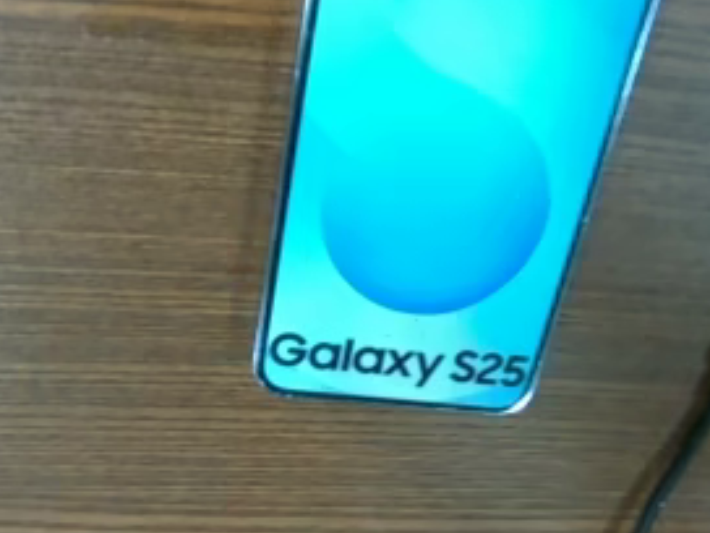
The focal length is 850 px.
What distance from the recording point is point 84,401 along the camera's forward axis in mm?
204

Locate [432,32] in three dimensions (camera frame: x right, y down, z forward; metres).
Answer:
(0.015, -0.047, 0.175)

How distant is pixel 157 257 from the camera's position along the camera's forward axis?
0.19 m

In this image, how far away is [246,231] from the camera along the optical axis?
0.638 feet

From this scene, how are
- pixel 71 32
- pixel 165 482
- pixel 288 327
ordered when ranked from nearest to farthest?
pixel 71 32 < pixel 288 327 < pixel 165 482

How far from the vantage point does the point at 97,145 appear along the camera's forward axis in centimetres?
18.1

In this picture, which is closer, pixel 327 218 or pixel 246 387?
pixel 327 218

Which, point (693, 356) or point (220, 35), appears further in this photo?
point (693, 356)

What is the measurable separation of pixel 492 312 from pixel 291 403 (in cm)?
5.5

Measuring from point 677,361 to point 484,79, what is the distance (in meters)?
0.10

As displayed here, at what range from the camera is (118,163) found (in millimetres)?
184

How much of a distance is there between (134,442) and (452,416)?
0.273 ft

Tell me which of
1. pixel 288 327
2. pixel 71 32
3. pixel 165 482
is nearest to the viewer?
pixel 71 32

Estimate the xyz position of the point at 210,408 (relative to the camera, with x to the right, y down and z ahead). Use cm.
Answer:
(-3.7, 3.6, 21.1)

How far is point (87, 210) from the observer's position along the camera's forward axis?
18.7 centimetres

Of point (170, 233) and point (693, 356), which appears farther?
point (693, 356)

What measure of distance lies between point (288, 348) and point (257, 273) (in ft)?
0.06

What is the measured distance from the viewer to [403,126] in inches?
7.15

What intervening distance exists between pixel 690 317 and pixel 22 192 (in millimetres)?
167

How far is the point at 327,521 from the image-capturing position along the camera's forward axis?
0.23m

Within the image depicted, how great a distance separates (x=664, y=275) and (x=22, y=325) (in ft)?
0.52

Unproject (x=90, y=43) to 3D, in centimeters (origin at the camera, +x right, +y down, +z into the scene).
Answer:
(-5.4, -4.5, 17.4)

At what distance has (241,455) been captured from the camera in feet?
0.71
